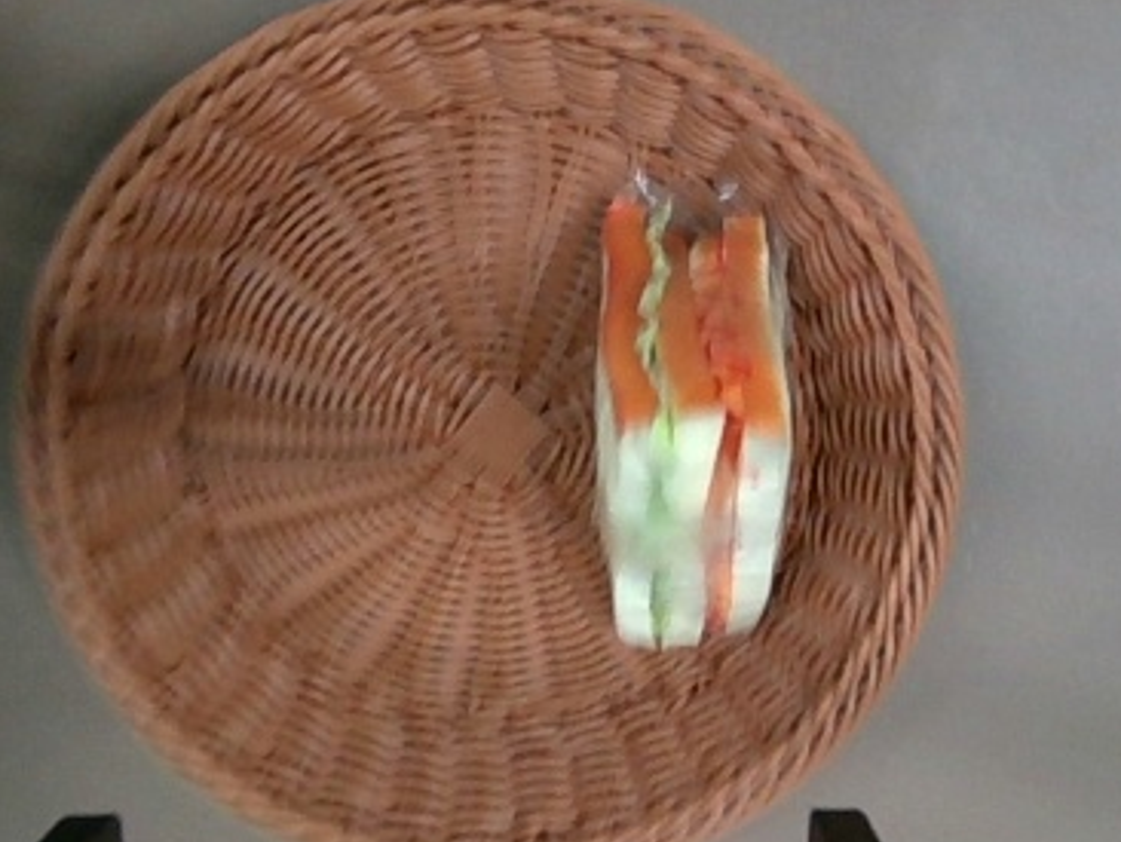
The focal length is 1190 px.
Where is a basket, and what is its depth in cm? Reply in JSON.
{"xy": [307, 399], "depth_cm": 39.5}
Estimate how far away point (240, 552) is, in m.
0.408
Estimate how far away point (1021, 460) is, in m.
0.423
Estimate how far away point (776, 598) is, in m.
0.415
